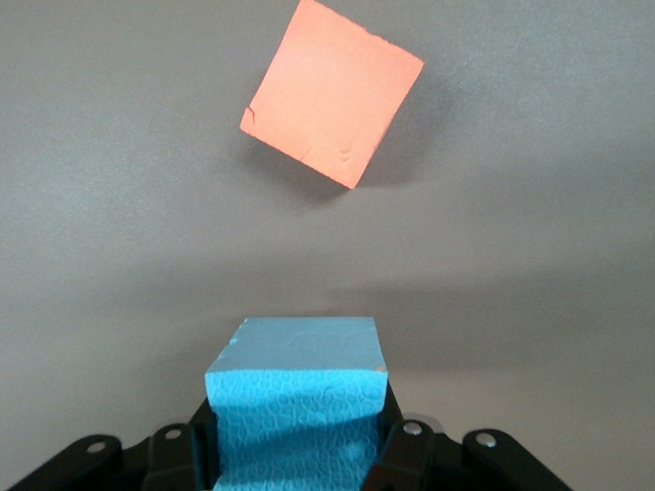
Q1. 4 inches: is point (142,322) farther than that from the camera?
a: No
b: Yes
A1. b

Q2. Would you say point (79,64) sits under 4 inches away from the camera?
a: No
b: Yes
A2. a

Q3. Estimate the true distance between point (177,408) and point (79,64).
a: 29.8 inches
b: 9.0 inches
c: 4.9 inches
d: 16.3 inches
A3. b

